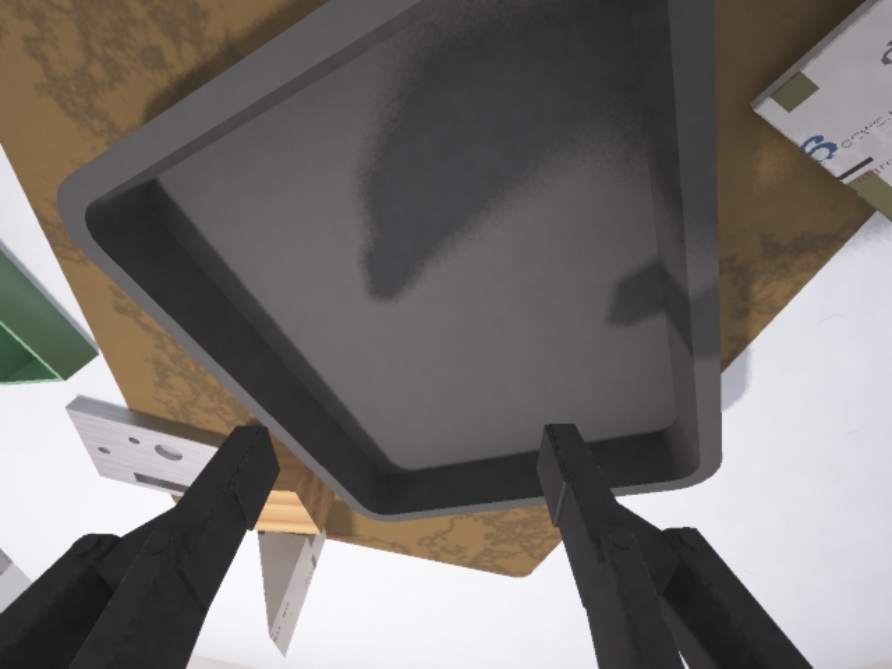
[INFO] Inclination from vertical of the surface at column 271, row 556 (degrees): 0°
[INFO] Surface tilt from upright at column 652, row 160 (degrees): 1°
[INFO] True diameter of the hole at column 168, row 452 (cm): 1.7 centimeters
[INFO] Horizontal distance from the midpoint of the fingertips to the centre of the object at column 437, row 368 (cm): 0.8 centimeters
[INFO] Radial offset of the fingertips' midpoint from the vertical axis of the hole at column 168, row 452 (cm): 20.2 centimeters
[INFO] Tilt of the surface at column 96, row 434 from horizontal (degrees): 0°
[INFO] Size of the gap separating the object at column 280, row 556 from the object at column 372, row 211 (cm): 8.0 centimeters
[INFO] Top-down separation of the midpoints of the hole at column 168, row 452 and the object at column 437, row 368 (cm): 21.0 centimeters
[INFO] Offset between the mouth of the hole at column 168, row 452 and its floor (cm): 0.4 centimeters
